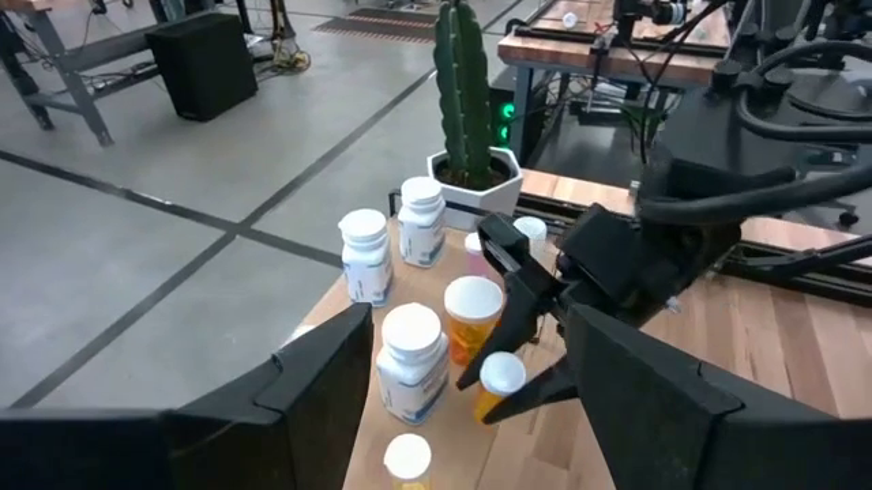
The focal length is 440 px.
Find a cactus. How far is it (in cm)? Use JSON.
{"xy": [458, 53], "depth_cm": 52.9}
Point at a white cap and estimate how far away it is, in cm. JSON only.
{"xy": [406, 455], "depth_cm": 25.3}
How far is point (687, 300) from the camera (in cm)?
62.6
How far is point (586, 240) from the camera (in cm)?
27.5
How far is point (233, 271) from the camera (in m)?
1.898
